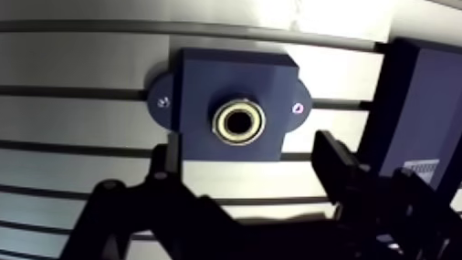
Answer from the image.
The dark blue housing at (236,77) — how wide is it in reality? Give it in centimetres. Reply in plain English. The dark blue housing at (236,77): about 7.7 cm.
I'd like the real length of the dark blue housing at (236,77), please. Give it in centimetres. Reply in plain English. 11.9 cm or so.
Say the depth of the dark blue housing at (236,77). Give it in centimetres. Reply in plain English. Depth: 21.8 cm.
